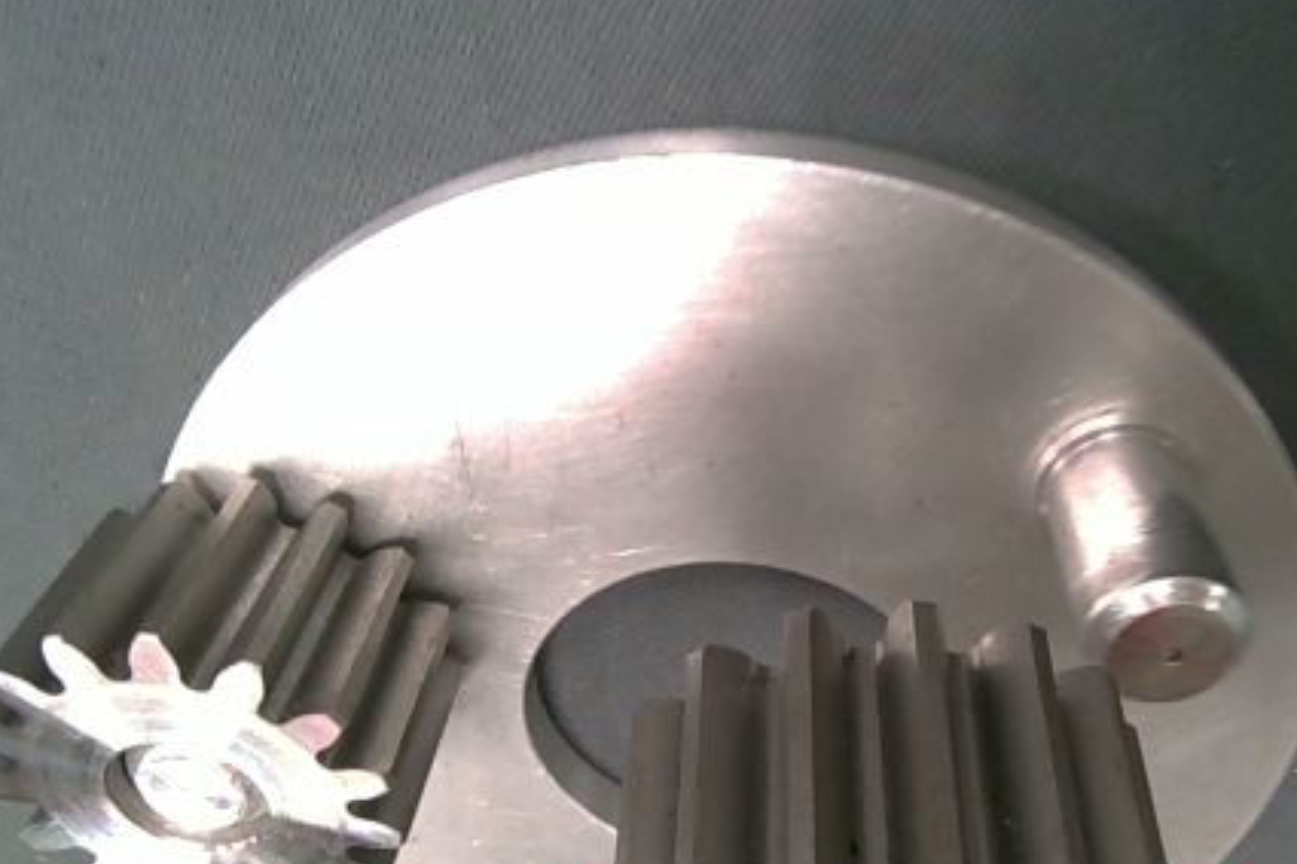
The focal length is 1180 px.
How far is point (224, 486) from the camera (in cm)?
12.1
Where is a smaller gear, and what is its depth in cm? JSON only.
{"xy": [892, 847], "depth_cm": 7.7}
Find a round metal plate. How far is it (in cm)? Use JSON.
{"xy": [709, 373], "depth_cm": 11.4}
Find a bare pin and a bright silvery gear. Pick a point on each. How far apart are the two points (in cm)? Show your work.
Bare pin: at (1148, 566), depth ≈ 10.1 cm
Bright silvery gear: at (202, 725), depth ≈ 10.6 cm
Difference across the image ≈ 8.6 cm
Depth difference = 10.6 - 10.1 = 0.5 cm
Distance = √(difference across the image² + depth difference²) = √(8.6² + 0.5²) = 8.6 cm
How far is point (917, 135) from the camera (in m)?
0.11
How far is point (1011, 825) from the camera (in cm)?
7.9
